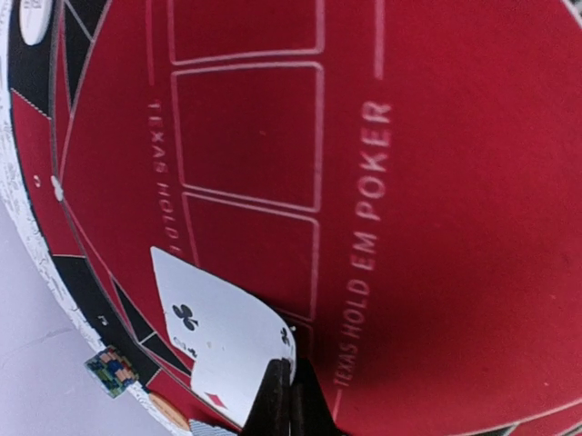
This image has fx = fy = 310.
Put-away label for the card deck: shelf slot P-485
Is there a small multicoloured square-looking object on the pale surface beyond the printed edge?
Yes, a small multicoloured square-looking object sits on the pale surface.

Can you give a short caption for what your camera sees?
Gripper at playing cards on a red poker mat

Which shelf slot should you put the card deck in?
Slot P-485

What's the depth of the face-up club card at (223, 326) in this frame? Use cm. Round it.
11 centimeters.

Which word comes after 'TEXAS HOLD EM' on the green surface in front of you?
The surface is red, not green, and the word after 'TEXAS HOLD EM' is 'POKER'.

